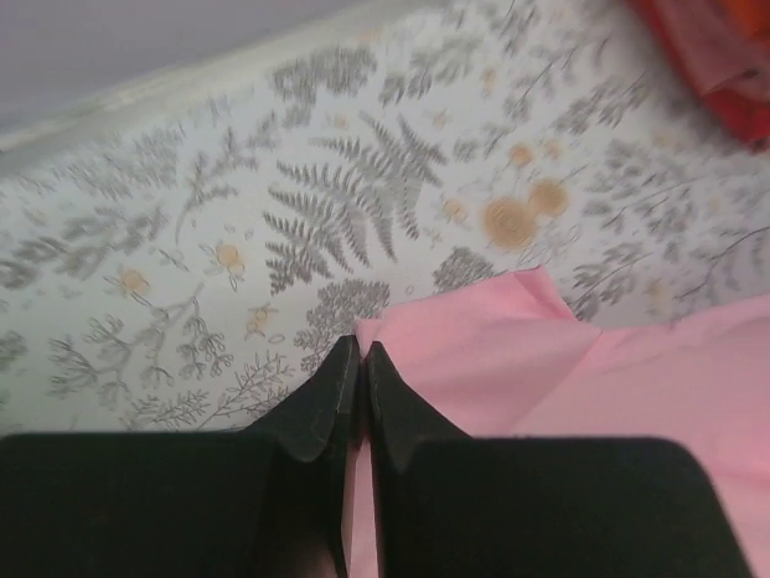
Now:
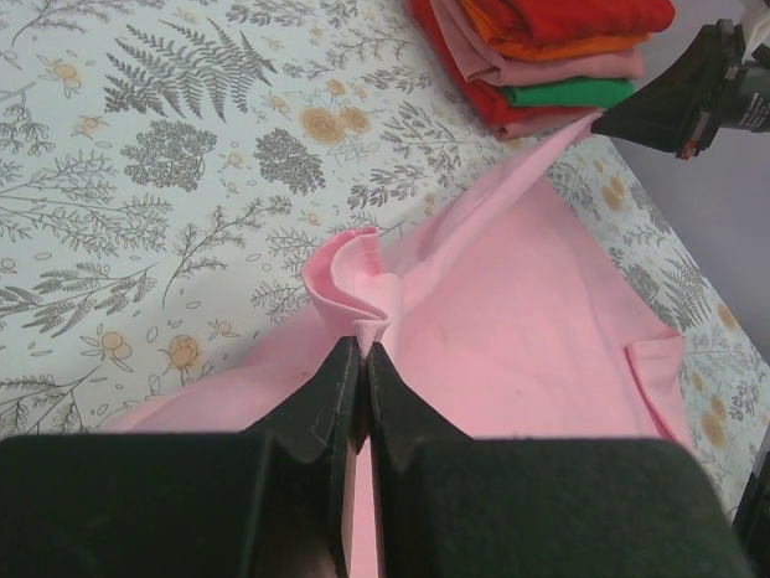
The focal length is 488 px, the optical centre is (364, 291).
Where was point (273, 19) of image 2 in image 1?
[434, 79]
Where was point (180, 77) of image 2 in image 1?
[340, 215]
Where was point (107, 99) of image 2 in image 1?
[271, 277]
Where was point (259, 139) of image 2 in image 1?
[436, 272]
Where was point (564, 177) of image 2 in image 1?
out of view
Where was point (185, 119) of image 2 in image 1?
[352, 274]
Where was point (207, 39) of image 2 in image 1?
[362, 145]
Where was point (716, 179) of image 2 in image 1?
out of view
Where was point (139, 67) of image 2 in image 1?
[297, 219]
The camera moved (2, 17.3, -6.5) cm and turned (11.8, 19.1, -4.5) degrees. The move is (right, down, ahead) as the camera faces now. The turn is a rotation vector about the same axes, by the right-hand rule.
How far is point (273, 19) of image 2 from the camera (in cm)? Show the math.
Match in image 1: (434, 79)
Lens distortion: small
With the camera's turn undone = (434, 79) rotated by (-11.8, -19.1, 4.5) degrees = (282, 190)
Shift in y = 190 − 19 = 171 px
Pixels from centre = 190 − 291 = -101 px
Depth = (focal length × move down − pixels from centre × move ahead) ÷ shift = (488 × 17.3 − (-101) × (-6.5)) ÷ 171 = (8442.4 − 656.5) ÷ 171 = 7785.9 ÷ 171 = 45.5 cm
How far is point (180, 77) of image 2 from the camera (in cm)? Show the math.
Match in image 1: (340, 215)
Lens distortion: small
With the camera's turn undone = (340, 215) rotated by (-11.8, -19.1, 4.5) degrees = (171, 307)
Shift in y = 307 − 77 = 230 px
Pixels from centre = 307 − 291 = 16 px
Depth = (focal length × move down − pixels from centre × move ahead) ÷ shift = (488 × 17.3 − 16 × (-6.5)) ÷ 230 = (8442.4 − (-104)) ÷ 230 = 8546.4 ÷ 230 = 37.2 cm
